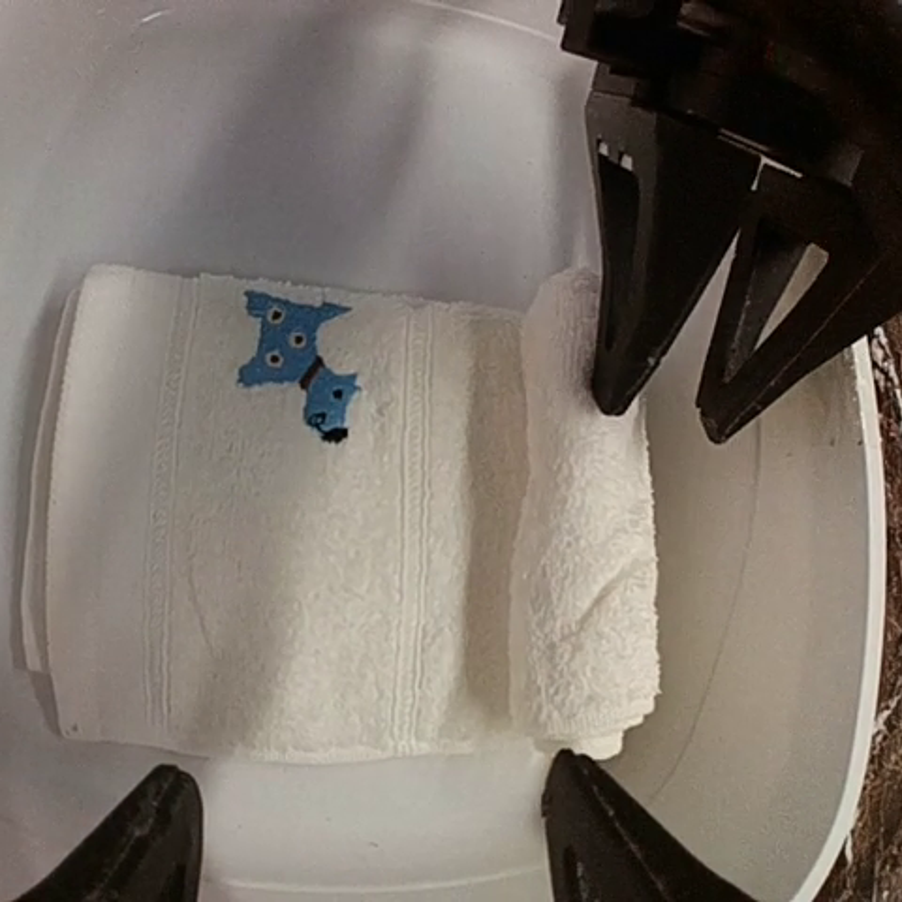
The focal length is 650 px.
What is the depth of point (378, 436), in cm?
18.4
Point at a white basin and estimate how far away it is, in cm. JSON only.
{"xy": [386, 145], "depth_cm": 22.4}
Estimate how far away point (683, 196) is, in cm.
10.3
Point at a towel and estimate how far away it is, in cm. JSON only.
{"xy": [341, 525], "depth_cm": 18.1}
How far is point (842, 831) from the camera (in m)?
0.105
